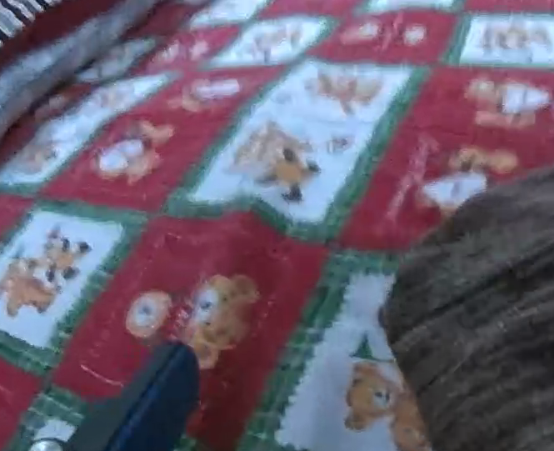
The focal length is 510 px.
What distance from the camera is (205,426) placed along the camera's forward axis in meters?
0.14

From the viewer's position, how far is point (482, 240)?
117mm

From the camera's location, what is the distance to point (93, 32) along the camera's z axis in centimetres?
45.4

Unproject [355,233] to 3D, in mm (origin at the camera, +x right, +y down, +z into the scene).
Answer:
(30, 3, 196)

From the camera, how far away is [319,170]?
231 millimetres

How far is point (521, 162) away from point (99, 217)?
0.20 m

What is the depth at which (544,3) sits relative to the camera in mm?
329

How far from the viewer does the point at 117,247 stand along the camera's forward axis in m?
0.23

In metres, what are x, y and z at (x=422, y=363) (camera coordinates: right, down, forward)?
(0.033, 0.032, 0.111)

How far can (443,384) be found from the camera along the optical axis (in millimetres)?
103

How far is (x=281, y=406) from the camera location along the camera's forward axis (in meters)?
0.15

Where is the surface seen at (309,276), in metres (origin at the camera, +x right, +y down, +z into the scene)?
(0.012, 0.018, 0.185)

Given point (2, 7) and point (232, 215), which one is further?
point (2, 7)

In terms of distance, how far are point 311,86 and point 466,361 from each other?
22.5 cm

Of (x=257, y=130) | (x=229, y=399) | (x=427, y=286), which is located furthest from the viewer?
(x=257, y=130)

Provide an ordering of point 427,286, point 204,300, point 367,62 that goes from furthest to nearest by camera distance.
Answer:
point 367,62
point 204,300
point 427,286

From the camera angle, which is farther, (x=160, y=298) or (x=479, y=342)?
(x=160, y=298)

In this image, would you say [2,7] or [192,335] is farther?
[2,7]

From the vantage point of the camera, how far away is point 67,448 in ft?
0.25

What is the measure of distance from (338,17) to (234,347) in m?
0.32

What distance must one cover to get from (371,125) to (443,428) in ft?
0.59

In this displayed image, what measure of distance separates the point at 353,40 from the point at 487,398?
30.7 centimetres

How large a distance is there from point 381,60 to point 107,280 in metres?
0.21
